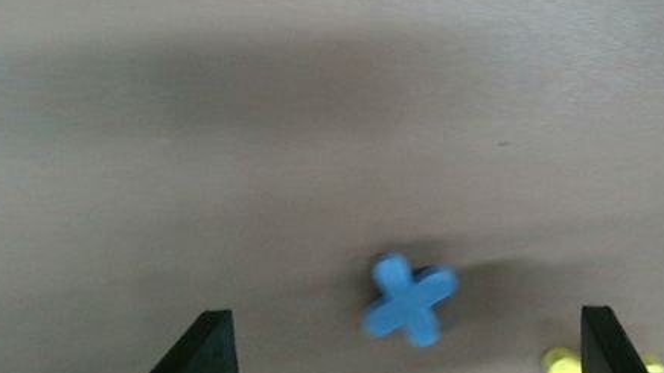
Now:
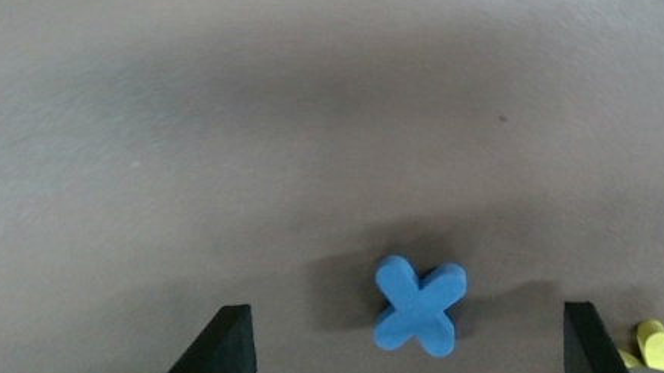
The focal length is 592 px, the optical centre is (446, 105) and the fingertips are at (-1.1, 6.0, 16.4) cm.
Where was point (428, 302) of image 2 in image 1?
[418, 296]
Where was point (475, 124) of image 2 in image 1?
[479, 145]
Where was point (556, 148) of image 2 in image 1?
[546, 174]
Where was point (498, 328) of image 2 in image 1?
[476, 324]
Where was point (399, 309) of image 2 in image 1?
[390, 301]
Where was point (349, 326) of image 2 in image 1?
[341, 312]
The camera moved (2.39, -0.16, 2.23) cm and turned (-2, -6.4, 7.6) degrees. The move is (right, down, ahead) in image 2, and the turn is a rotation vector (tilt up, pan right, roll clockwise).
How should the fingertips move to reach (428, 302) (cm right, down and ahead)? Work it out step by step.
Match in image 1: (418, 296)
Lens distortion: small
Corrected for the turn = (418, 296) rotated by (2, 6.4, -7.6) degrees = (508, 272)
Parallax in x = 508 − 428 = 80 px
Pixels from centre = 508 − 446 = 62 px
Depth = (focal length × move right − pixels from centre × move ahead) / parallax = (592 × 2.39 − 62 × 2.23) / 80 = (1414.88 − 138.26) / 80 = 1276.62 / 80 = 16.0 cm
Right of the camera = (x − centre x) × depth / focal length = (428 − 446) × 16.0 / 592 = -0.5 cm
Down from the camera = (y − centre y) × depth / focal length = (302 − 105) × 16.0 / 592 = 5.3 cm
From the fingertips = (right, down, depth) − fingertips = (-0.5, 5.3, 16.0) − (-1.1, 6.0, 16.4) = (0.6, -0.7, -0.4) cm
Would the fingertips close on that exact spot? yes
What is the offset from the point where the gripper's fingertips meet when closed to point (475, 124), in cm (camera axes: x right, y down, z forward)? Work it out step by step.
Match in image 1: (479, 145)
Lens distortion: small
Corrected for the turn = (479, 145) rotated by (2, 6.4, -7.6) degrees = (549, 116)
Parallax in x = 549 − 475 = 74 px
Pixels from centre = 549 − 446 = 103 px
Depth = (focal length × move right − pixels from centre × move ahead) / parallax = (592 × 2.39 − 103 × 2.23) / 74 = (1414.88 − 229.69) / 74 = 1185.19 / 74 = 16.0 cm
Right of the camera = (x − centre x) × depth / focal length = (475 − 446) × 16.0 / 592 = 0.8 cm
Down from the camera = (y − centre y) × depth / focal length = (124 − 105) × 16.0 / 592 = 0.5 cm
From the fingertips = (right, down, depth) − fingertips = (0.8, 0.5, 16.0) − (-1.1, 6.0, 16.4) = (1.9, -5.5, -0.4) cm
Would the fingertips close on that exact spot? no
